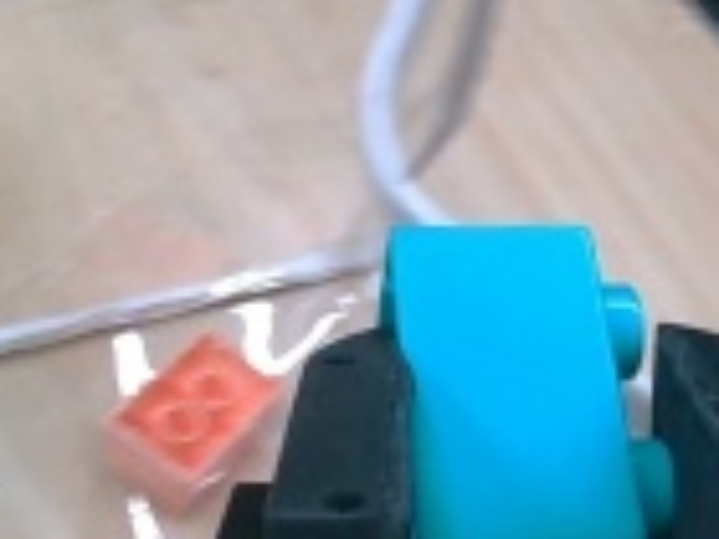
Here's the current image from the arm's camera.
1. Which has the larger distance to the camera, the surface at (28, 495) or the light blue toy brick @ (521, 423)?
surface at (28, 495)
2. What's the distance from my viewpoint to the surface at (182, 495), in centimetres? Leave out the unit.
31.9
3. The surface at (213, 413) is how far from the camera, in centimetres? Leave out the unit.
33.4
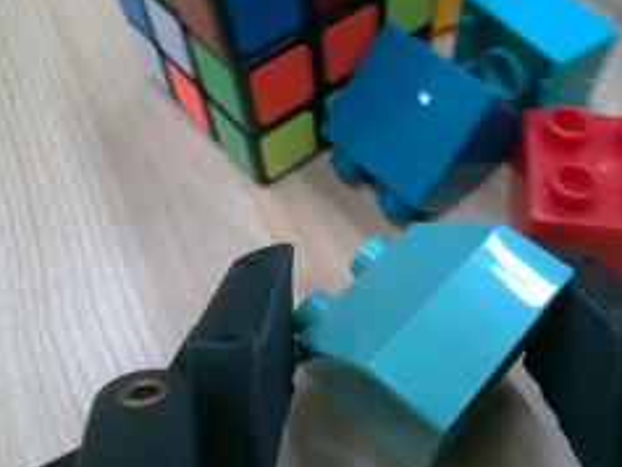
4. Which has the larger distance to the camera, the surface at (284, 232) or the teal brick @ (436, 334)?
surface at (284, 232)
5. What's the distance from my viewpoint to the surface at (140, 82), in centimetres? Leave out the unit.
16.6
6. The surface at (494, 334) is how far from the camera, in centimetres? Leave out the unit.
7.1
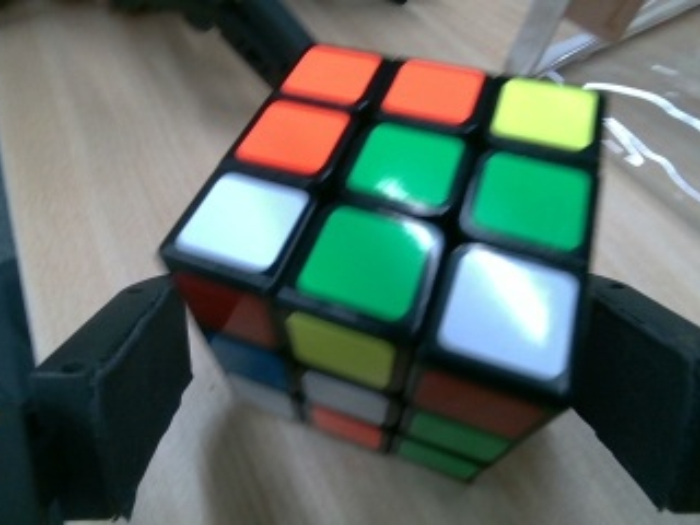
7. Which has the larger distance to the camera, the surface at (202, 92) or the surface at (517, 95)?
surface at (202, 92)
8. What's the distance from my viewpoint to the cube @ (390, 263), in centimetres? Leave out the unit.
6.3
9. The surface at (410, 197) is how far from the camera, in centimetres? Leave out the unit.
6.6
